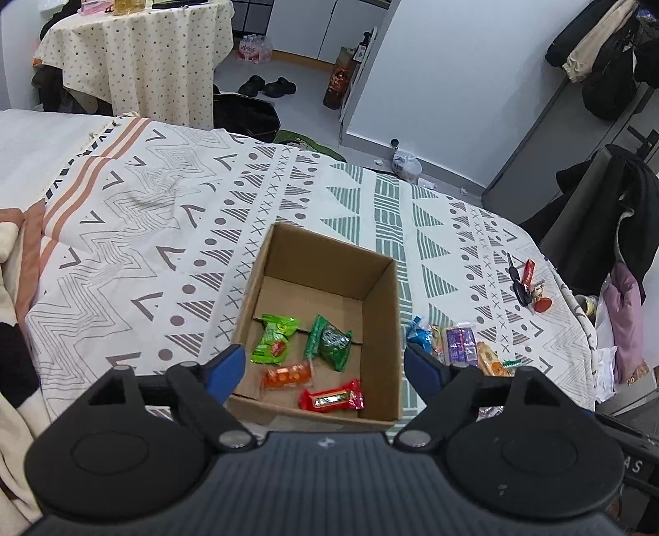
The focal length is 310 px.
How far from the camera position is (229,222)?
0.47 m

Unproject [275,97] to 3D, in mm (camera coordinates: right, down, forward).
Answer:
(-316, -1140, 1723)

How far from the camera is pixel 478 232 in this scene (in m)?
0.63

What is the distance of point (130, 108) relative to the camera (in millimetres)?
600

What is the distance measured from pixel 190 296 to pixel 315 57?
104.44 inches

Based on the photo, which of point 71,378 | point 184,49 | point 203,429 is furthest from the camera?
point 184,49

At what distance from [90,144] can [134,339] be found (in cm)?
48.3

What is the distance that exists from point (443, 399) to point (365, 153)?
1679 mm

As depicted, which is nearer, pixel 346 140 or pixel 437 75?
pixel 437 75

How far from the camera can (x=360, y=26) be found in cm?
189.8

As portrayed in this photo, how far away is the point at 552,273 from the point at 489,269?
0.26 m

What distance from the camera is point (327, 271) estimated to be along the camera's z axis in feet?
1.32

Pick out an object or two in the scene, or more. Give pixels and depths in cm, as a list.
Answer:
- dark green packet (332, 341): 35.5 cm
- red packet (332, 399): 31.4 cm
- brown cardboard box (377, 289): 39.6 cm
- orange packet (286, 374): 31.7 cm
- light green packet (274, 338): 34.2 cm
- red tag (528, 285): 56.7 cm

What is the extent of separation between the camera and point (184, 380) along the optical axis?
0.275 feet

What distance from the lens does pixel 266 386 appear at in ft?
1.03

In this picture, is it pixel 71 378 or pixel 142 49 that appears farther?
pixel 142 49

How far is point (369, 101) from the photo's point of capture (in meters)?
1.37

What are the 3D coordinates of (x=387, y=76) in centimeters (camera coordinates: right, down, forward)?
(30.4, -96.2, 124.7)
